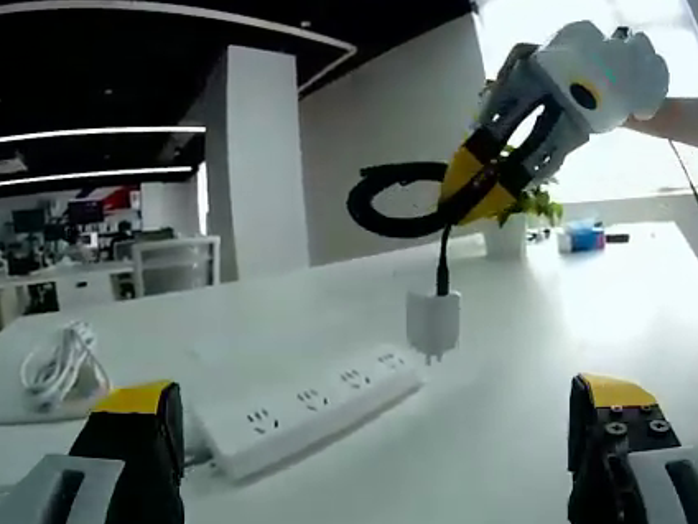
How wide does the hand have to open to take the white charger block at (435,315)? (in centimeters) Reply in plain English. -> A grasp on the white charger block at (435,315) requires a jaw opening of about 3.9 cm.
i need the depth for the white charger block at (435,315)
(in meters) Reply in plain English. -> Along the camera's viewing axis, the white charger block at (435,315) is 0.246 m out.
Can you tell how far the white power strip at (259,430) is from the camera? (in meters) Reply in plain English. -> The white power strip at (259,430) has a depth from the camera of 0.197 m.
